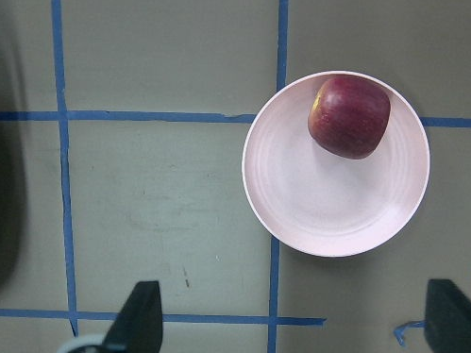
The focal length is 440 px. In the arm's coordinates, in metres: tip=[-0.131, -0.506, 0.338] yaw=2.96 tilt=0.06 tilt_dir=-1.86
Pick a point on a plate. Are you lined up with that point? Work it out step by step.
Plate: at (329, 205)
Spot straight below the gripper: (276, 175)
Error right in the image ≈ 0.059 m
Error up in the image ≈ -0.035 m
Image right, in the arm's axes = (cos(yaw), sin(yaw)) = (cos(2.96), sin(2.96)) = (-0.984, 0.181)
Image up, in the arm's axes = (-sin(yaw), cos(yaw)) = (-0.181, -0.984)
Move = error right · image right + error up · image up = 0.059 · (-0.984, 0.181) + (-0.035) · (-0.181, -0.984) = (-0.052, 0.045) m
Goal = tip + move = (-0.131, -0.506) + (-0.052, 0.045) = (-0.183, -0.461) m
Distance to move = √((-0.052)² + 0.045²) = 0.069 m
Lined up (within 0.02 m)? 0.069 ≥ 0.02, so no
